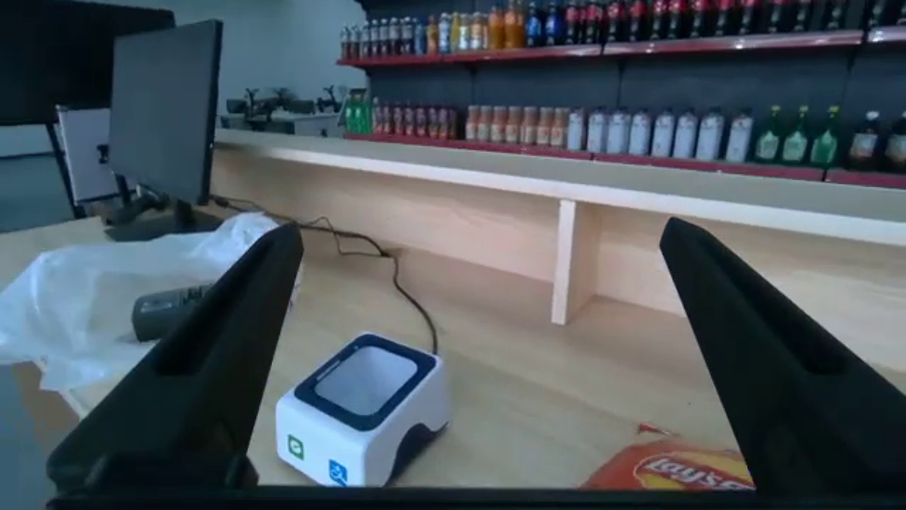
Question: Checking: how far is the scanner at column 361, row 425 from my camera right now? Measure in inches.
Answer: Roughly 12.8 inches

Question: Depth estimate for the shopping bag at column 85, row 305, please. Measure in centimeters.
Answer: Roughly 53.4 centimeters

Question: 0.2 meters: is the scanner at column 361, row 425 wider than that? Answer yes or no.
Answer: No

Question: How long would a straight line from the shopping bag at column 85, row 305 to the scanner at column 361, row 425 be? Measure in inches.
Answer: Roughly 16.6 inches

